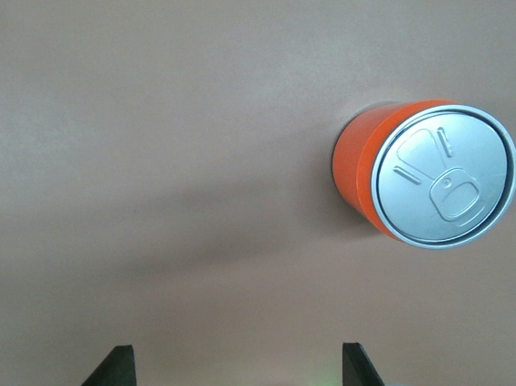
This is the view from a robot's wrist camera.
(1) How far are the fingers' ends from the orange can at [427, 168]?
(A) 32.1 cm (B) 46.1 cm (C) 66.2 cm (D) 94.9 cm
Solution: A
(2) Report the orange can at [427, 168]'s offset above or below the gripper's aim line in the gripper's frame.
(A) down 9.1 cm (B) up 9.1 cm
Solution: B
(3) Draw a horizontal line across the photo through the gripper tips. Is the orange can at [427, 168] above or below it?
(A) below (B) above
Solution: B
